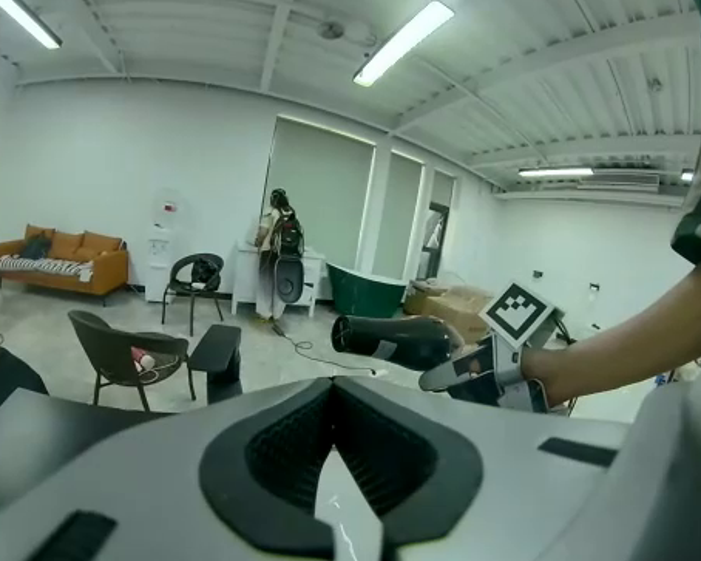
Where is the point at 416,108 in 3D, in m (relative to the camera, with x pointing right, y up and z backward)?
(0.888, 2.163, -2.517)

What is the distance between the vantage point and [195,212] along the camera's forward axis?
2338mm

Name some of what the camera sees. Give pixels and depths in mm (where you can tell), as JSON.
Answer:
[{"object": "orange sofa", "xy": [59, 263]}, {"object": "hair dryer", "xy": [394, 340], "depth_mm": 299}]

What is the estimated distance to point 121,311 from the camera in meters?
1.677

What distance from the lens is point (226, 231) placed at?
2553 mm

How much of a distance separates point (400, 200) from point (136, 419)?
3.824m

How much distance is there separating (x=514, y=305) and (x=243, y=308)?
8.884 ft

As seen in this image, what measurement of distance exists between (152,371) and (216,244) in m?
2.117

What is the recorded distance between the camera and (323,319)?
8.967 ft

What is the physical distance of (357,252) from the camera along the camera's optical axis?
11.405 ft

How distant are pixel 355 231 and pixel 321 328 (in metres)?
1.593

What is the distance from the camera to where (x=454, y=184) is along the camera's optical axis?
402.3 centimetres

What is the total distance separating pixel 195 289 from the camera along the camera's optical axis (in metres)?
1.802

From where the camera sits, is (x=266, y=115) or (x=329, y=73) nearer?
(x=329, y=73)

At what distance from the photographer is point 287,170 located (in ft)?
9.044

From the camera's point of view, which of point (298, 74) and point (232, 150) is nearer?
point (298, 74)

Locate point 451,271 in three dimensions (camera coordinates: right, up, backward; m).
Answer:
(1.940, 0.164, -4.336)

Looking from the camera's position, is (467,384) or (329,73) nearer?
(467,384)
